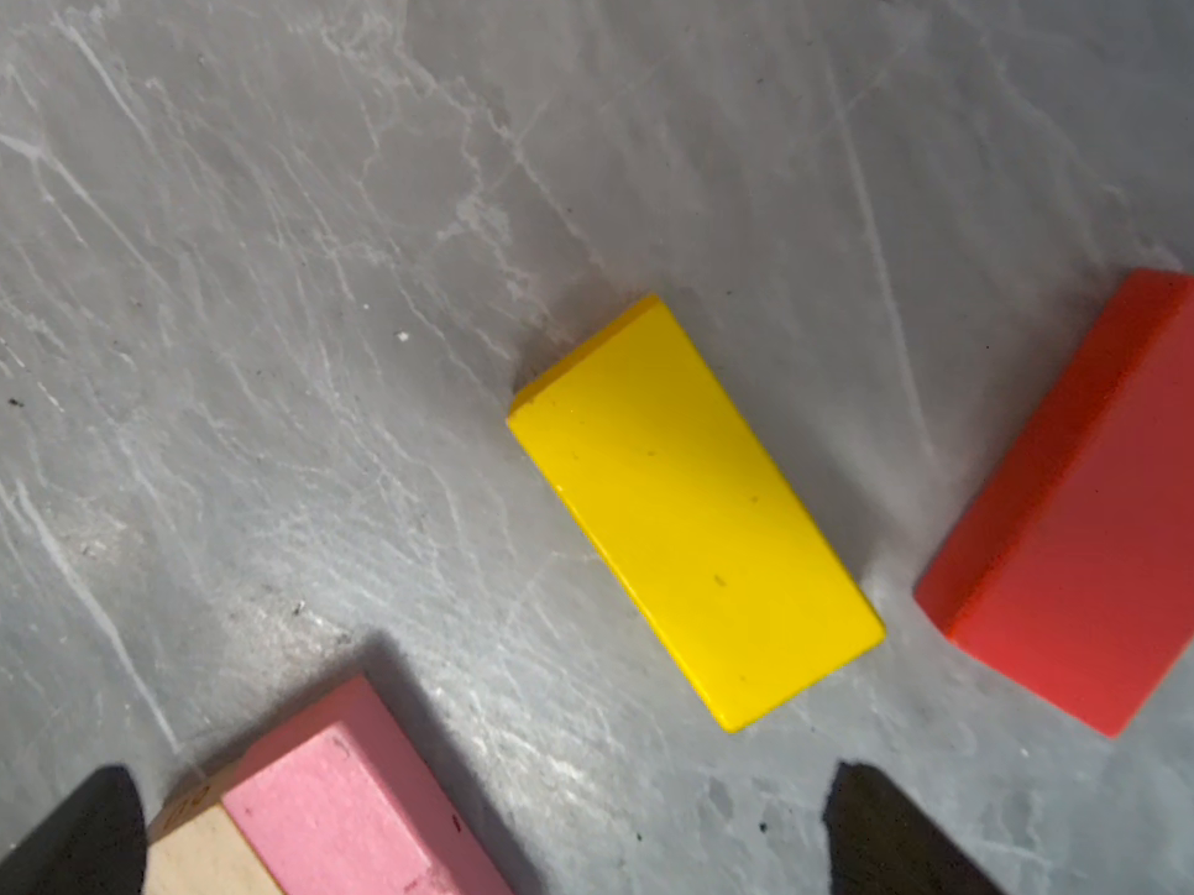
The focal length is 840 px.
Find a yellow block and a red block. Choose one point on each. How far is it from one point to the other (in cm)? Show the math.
Yellow block: at (629, 427), depth ≈ 12.8 cm
Red block: at (1182, 436), depth ≈ 11.8 cm
Offset in the image plane ≈ 7.7 cm
Depth offset = 12.8 − 11.8 = 1.0 cm
Straight-line distance = √(offset in the image plane² + depth offset²) = √(7.7² + 1.0²) = 7.8 cm
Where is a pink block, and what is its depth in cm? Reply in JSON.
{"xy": [350, 823], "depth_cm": 14.7}
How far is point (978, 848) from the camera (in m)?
0.147
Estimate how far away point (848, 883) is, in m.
0.090
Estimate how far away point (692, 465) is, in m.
0.127
